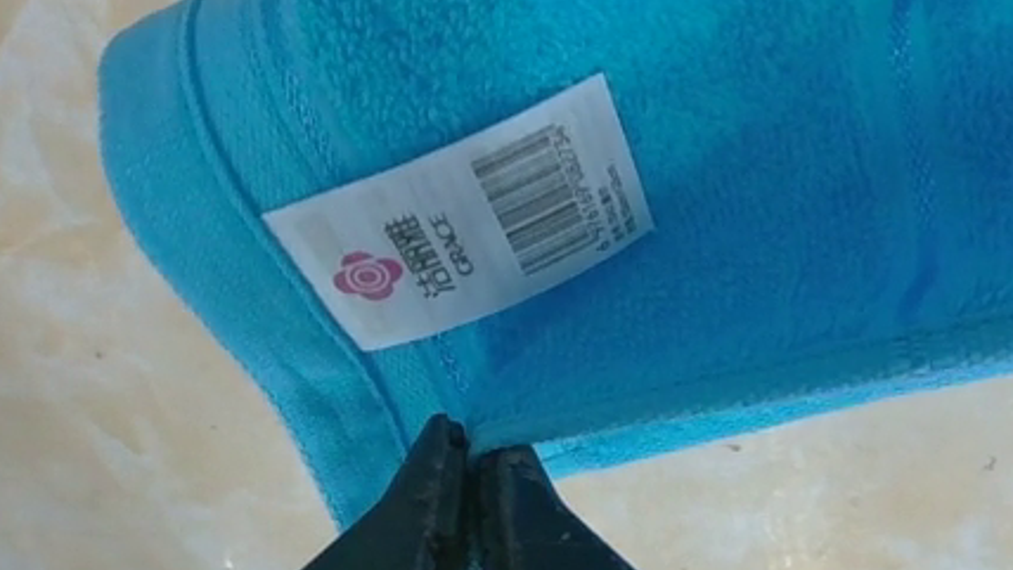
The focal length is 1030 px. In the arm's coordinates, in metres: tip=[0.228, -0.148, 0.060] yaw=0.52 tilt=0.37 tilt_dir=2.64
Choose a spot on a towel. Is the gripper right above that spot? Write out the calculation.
Towel: at (1004, 3)
Going straight down, the gripper lands at: (496, 373)
Offset right in the picture ≈ 0.067 m
Offset up in the picture ≈ 0.058 m
Picture right, in the arm's axes = (cos(yaw), sin(yaw)) = (cos(0.52), sin(0.52)) = (0.868, 0.497)
Picture up, in the arm's axes = (-sin(yaw), cos(yaw)) = (-0.497, 0.868)
Move = offset right × picture right + offset up × picture up = 0.067 × (0.868, 0.497) + 0.058 × (-0.497, 0.868) = (0.029, 0.084) m
Target = tip + move = (0.228, -0.148) + (0.029, 0.084) = (0.257, -0.064) m
Length of the move = √(0.029² + 0.084²) = 0.089 m
Lined up (within 0.02 m)? 0.089 ≥ 0.02, so no
